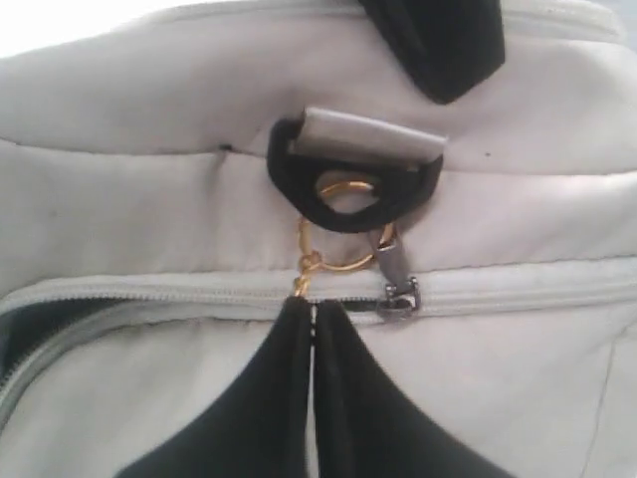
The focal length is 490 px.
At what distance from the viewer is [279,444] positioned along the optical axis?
64 mm

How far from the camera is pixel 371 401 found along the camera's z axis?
0.254 feet

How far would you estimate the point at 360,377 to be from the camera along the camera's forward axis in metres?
0.084

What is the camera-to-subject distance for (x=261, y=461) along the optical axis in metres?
0.060

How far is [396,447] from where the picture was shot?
6.5 cm

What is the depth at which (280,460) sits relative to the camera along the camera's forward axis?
0.198ft

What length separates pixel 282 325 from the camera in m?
0.103

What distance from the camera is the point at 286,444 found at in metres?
0.065

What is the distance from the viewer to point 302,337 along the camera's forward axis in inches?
3.90
